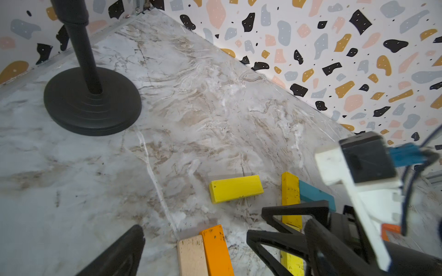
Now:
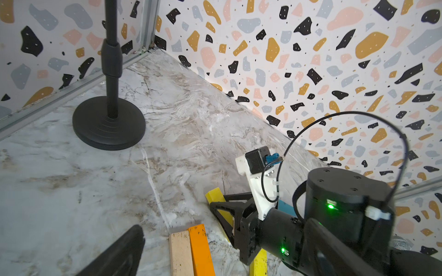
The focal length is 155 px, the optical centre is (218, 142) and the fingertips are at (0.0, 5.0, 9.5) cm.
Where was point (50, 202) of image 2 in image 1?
[18, 207]
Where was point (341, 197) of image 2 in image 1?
out of view
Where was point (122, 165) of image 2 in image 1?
[113, 153]
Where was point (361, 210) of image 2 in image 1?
out of view
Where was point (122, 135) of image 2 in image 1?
[111, 115]
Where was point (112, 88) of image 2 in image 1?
[82, 47]
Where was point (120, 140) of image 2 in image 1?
[108, 121]
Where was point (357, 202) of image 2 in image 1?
out of view
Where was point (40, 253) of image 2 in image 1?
out of view
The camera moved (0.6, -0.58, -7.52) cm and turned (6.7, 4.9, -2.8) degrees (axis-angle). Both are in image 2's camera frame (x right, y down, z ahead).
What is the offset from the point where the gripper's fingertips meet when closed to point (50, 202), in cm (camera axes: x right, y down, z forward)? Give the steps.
Match in image 1: (18, 207)
Lens distortion: small
With the camera's turn undone = (18, 207) rotated by (-6.7, -4.9, 2.8) degrees = (-41, 228)
Shift in x = -41 - 50 = -91 px
Pixels from centre = -41 - 218 = -259 px
Depth = (focal length * move right - pixels from centre * move ahead) / shift = (155 * 0.6 - (-259) * (-7.52)) / (-91) = (93 - 1947.68) / (-91) = -1854.68 / (-91) = 20.4 cm
Right of the camera ≈ -22.1 cm
Down from the camera ≈ 7.2 cm
Offset = (right, down, depth) - fingertips = (-22.1, 7.2, 20.4) - (0.0, 5.0, 9.5) = (-22.1, 2.2, 10.9) cm
Is that point where the fingertips would close? no
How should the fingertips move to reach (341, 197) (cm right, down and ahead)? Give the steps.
Match in image 1: out of view, so can't triangulate
Depth ≈ 14.5 cm
Right of the camera ≈ 11.5 cm
Down from the camera ≈ 4.7 cm
Offset = (right, down, depth) - fingertips = (11.5, 4.7, 14.5) - (0.0, 5.0, 9.5) = (11.5, -0.3, 5.0) cm
Is that point where the fingertips would close? no
